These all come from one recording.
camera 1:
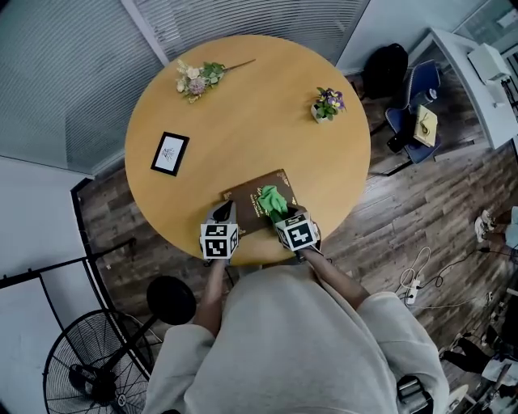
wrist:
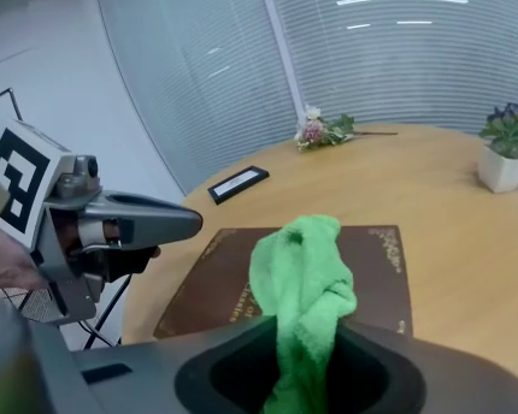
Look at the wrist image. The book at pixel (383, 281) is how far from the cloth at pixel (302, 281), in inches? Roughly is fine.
3 inches
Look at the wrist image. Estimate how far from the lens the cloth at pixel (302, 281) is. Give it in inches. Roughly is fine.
4 inches
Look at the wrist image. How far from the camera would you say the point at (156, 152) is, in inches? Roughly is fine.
54 inches
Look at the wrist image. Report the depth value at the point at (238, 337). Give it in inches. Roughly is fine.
3 inches
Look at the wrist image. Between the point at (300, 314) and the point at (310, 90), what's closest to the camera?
The point at (300, 314)
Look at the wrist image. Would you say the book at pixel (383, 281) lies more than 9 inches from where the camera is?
No
